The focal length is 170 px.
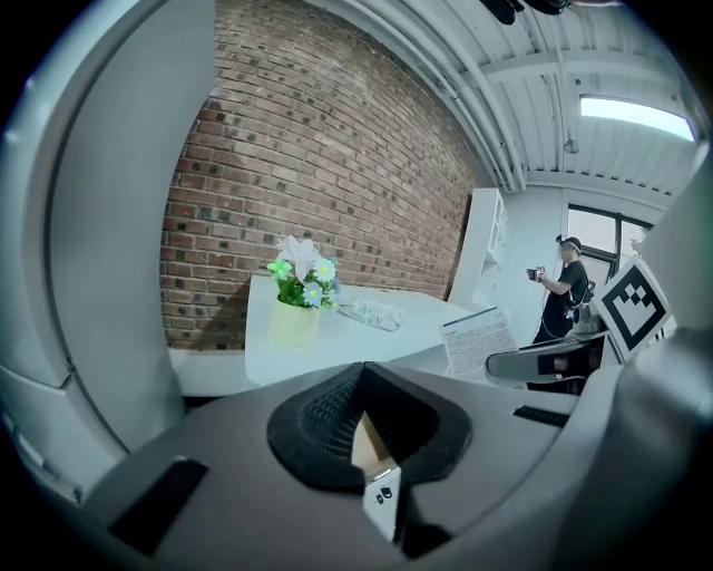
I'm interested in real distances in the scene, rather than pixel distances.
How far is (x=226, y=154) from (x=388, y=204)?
0.852 metres

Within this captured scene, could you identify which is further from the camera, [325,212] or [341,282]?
[341,282]

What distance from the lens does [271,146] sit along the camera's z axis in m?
0.536

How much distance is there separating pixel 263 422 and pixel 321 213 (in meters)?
0.819

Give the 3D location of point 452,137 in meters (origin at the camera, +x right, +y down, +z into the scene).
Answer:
(0.865, -1.350, 1.133)

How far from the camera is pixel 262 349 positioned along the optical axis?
0.245 m

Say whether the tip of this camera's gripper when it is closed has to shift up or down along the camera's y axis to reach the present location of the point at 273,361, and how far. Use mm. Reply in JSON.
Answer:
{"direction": "down", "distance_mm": 64}

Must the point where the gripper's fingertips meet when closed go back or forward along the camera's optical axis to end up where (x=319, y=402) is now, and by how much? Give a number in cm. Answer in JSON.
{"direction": "back", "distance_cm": 4.3}

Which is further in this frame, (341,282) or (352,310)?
(341,282)

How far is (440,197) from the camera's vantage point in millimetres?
1220

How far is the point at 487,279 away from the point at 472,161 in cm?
142.5

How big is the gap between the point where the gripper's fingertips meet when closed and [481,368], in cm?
16.6

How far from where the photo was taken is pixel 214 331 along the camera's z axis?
2.005ft

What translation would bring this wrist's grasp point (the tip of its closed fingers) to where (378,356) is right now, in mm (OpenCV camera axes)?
(31, 89, 209)

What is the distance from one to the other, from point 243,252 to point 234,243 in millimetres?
51

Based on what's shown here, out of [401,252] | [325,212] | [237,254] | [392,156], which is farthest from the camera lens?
[401,252]

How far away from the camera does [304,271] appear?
0.239 meters

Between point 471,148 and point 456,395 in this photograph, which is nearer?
point 456,395

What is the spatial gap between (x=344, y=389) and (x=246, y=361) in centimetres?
20.4

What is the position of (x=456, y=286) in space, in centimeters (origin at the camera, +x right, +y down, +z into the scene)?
(98.4, 1.5, 156.3)

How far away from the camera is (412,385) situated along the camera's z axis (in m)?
0.075

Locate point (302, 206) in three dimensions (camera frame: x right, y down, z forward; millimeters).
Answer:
(-251, -349, 697)

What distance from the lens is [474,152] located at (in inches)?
54.92

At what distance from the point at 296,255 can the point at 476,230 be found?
69.76 inches

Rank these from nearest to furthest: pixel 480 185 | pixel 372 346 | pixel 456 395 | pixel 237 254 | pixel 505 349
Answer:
pixel 456 395 → pixel 505 349 → pixel 372 346 → pixel 237 254 → pixel 480 185

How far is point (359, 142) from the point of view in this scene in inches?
28.88

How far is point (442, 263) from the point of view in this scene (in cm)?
148.8
